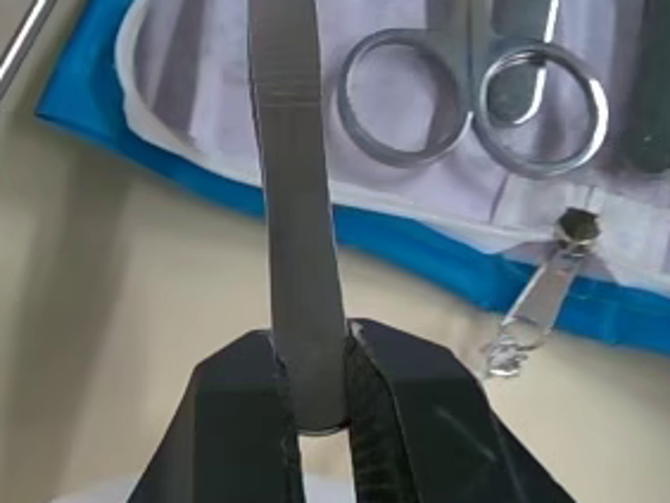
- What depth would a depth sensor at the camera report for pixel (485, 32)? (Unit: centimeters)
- 17 cm
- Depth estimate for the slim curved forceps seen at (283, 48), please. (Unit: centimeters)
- 12 cm
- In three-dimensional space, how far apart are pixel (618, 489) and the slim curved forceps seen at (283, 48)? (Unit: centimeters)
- 8 cm
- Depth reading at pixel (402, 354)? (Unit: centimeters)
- 9 cm
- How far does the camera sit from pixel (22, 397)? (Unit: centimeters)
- 14 cm
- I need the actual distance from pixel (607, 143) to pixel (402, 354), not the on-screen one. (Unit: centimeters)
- 9 cm
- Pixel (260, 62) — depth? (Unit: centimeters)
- 12 cm
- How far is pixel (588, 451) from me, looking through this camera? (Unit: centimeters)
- 15 cm
